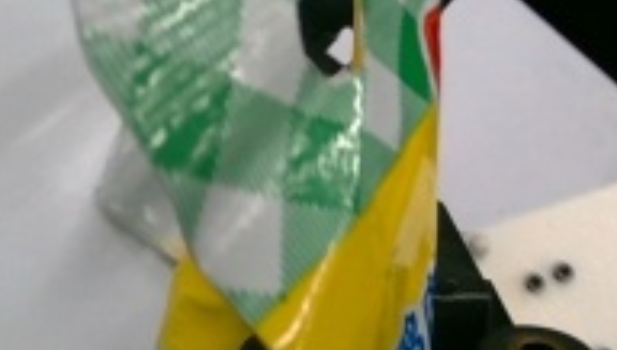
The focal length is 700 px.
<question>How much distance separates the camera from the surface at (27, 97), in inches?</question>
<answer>12 inches</answer>
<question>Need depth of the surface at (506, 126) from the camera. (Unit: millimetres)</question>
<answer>450 millimetres</answer>
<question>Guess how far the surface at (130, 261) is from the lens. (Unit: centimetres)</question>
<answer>29 centimetres</answer>
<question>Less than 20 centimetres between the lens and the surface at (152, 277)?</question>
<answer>No</answer>
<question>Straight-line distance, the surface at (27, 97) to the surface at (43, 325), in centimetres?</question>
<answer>10 centimetres</answer>
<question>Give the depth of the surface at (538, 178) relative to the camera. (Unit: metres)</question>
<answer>0.44 metres</answer>
